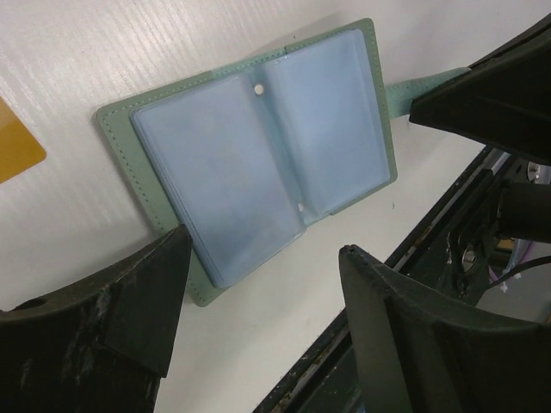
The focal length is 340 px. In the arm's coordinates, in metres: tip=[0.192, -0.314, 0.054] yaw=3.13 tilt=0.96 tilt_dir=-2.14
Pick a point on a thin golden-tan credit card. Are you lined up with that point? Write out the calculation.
Thin golden-tan credit card: pixel (21, 152)
Spot straight below the gripper: (231, 243)
Gap right in the image ≈ -0.084 m
Gap up in the image ≈ 0.043 m
Image right, in the arm's axes = (cos(yaw), sin(yaw)) = (cos(3.13), sin(3.13)) = (-1.000, 0.012)
Image up, in the arm's axes = (-sin(yaw), cos(yaw)) = (-0.012, -1.000)
Move = gap right × image right + gap up × image up = -0.084 × (-1.000, 0.012) + 0.043 × (-0.012, -1.000) = (0.083, -0.044) m
Goal = tip + move = (0.192, -0.314) + (0.083, -0.044) = (0.275, -0.358) m
Length of the move = √(0.083² + (-0.044)²) = 0.094 m
Lined up (within 0.02 m)? 0.094 ≥ 0.02, so no
